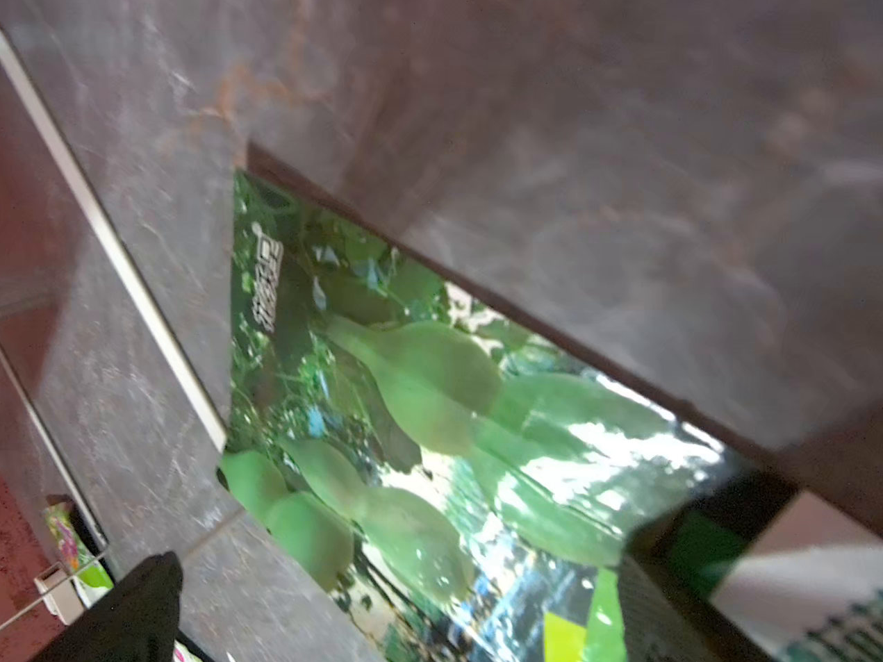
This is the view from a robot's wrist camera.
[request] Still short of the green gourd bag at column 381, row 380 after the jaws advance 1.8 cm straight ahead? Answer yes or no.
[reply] Yes
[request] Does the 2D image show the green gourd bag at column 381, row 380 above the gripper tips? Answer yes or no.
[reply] Yes
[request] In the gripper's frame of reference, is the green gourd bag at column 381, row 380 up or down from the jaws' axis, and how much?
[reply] 2.3 cm up
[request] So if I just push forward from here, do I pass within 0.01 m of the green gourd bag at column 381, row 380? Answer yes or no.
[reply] No
